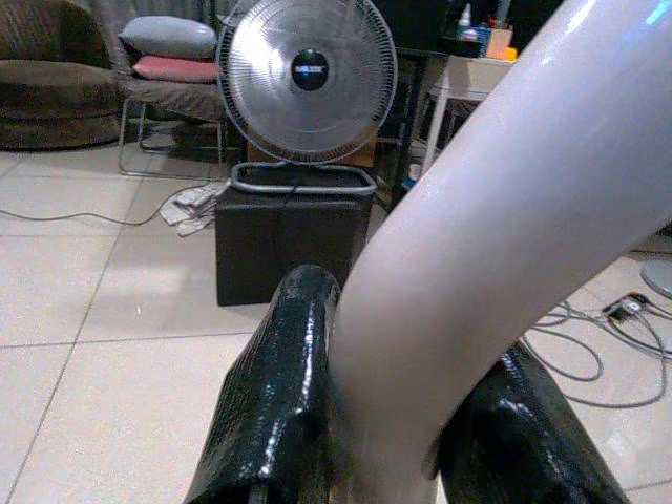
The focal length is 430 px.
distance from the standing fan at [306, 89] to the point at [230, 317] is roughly 57.5 centimetres
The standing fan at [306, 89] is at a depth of 98.8 centimetres.
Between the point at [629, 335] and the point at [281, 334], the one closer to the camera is the point at [281, 334].
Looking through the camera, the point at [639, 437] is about 88.3 centimetres away.
